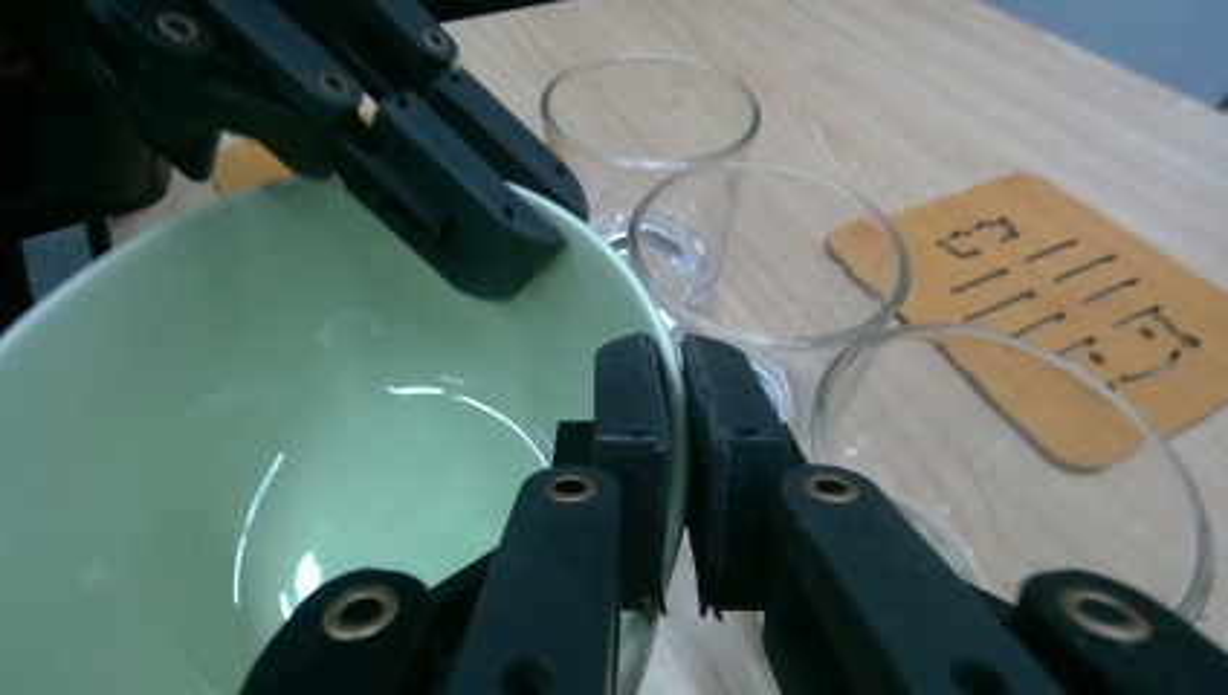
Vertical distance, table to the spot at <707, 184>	7.8 centimetres
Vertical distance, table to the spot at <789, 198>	7.7 centimetres
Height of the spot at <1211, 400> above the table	0.0 centimetres
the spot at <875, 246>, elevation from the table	8.0 centimetres
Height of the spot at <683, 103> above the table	7.3 centimetres
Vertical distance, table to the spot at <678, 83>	7.8 centimetres
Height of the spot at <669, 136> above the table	6.0 centimetres
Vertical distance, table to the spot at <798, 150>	0.0 centimetres
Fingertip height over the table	10.3 centimetres
